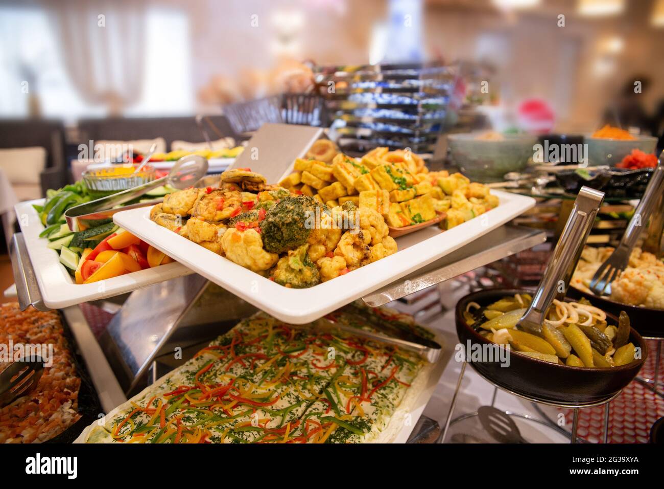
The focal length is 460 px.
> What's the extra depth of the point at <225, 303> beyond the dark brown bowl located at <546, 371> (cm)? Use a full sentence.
Along the optical axis, the point at <225, 303> lies beyond the dark brown bowl located at <546, 371> by 28.2 cm.
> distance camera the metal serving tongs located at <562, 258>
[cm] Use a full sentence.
The camera is separated from the metal serving tongs located at <562, 258> by 56.6 cm.
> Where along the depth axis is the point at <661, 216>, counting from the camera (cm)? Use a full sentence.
The point at <661, 216> appears at a camera distance of 83.3 cm.
